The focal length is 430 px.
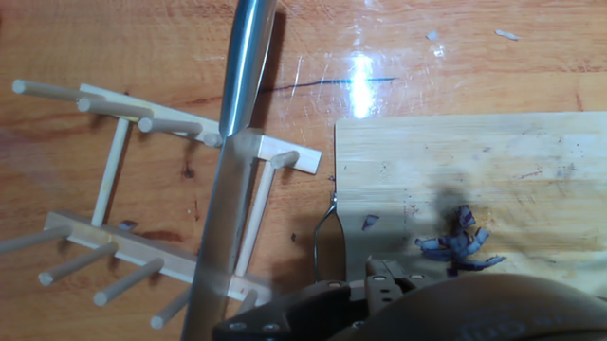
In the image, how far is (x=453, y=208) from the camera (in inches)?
13.64

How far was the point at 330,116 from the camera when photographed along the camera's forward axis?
1.209ft

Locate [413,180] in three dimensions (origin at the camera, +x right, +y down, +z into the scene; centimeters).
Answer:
(8.5, 0.7, 34.8)

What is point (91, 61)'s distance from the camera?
38.0 cm

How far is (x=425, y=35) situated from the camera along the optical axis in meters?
0.360

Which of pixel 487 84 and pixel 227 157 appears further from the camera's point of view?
pixel 487 84

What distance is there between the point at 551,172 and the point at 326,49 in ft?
0.679

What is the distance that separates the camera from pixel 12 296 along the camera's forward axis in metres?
0.396

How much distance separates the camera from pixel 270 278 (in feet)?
1.245

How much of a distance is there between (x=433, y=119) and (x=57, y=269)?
0.964 feet

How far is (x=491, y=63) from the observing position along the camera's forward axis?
0.357m

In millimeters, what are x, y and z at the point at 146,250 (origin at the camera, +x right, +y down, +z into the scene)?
(-139, 67, 367)

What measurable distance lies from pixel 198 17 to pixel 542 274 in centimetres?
35.6

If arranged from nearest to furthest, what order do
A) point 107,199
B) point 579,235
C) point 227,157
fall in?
point 227,157, point 579,235, point 107,199

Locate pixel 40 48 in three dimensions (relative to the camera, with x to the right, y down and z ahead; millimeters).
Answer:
(-239, -110, 382)

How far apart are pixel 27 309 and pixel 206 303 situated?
8.10 inches

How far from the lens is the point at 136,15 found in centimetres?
37.5

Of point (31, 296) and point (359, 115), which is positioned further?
point (31, 296)

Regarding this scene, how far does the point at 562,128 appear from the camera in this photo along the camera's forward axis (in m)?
0.339

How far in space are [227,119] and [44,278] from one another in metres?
0.154

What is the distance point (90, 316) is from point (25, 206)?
116mm

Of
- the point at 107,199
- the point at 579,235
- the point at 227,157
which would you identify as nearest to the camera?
the point at 227,157
